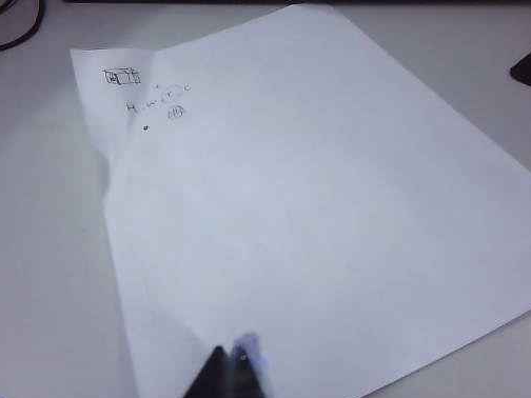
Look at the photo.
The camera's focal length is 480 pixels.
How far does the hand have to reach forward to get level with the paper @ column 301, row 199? Approx. 0.15 meters.
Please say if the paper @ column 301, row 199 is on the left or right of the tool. Hmm, right.
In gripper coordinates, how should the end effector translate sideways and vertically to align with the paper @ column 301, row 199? It's 0.02 meters right and 0.07 meters down.
